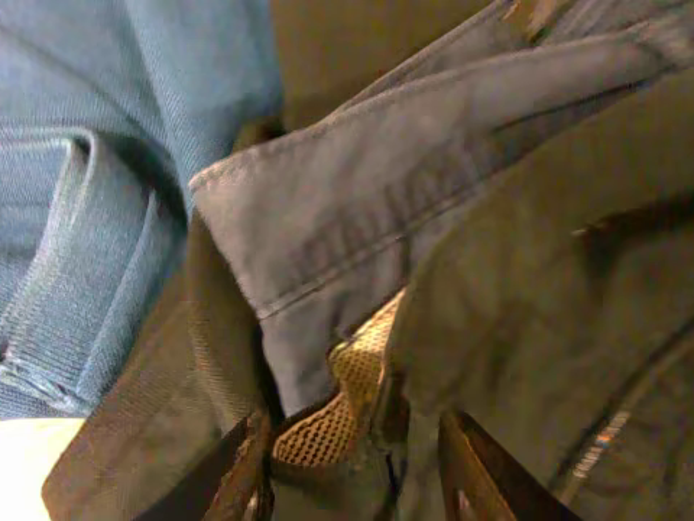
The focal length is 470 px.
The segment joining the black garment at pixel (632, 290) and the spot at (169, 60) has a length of 16cm.
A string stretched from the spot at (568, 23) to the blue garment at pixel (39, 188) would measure 18cm.
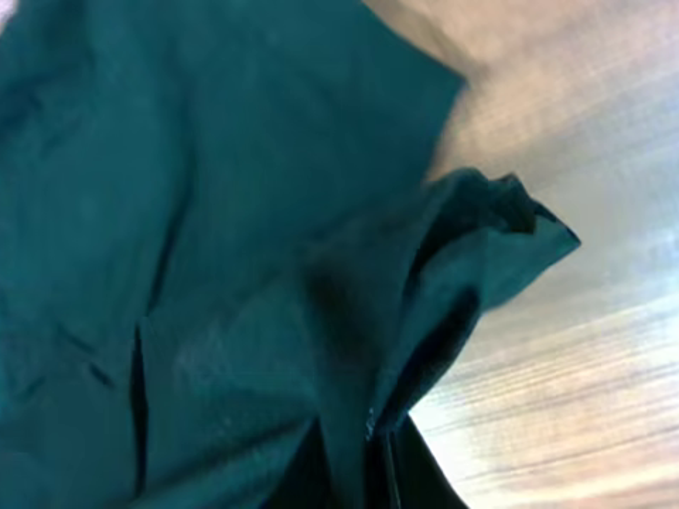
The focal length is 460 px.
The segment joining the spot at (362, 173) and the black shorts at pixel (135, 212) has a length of 17cm.
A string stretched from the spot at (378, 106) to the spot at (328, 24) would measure 6cm.
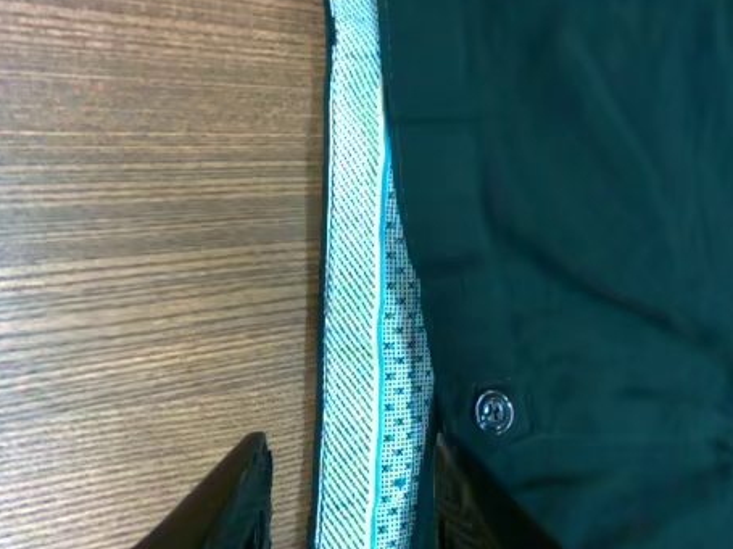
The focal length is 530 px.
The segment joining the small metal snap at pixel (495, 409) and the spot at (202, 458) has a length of 10cm.
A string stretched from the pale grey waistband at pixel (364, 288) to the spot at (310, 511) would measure 7cm.
